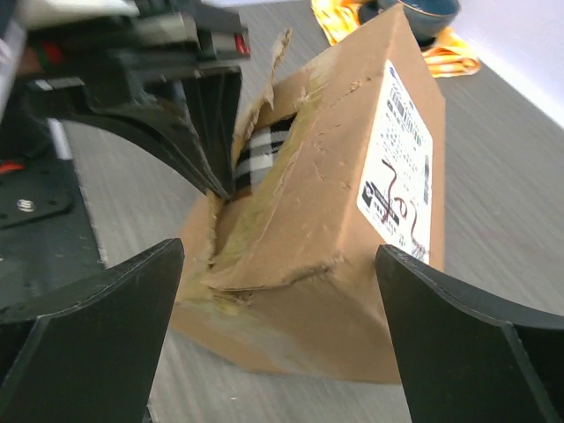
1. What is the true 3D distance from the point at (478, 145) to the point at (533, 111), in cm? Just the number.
17.3
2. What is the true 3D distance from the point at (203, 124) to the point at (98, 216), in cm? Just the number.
20.9
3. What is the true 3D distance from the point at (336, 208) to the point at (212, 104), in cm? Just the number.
9.7
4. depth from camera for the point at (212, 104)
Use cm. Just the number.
19.1
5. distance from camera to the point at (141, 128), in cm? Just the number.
15.6
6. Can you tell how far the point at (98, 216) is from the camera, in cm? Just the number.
33.7
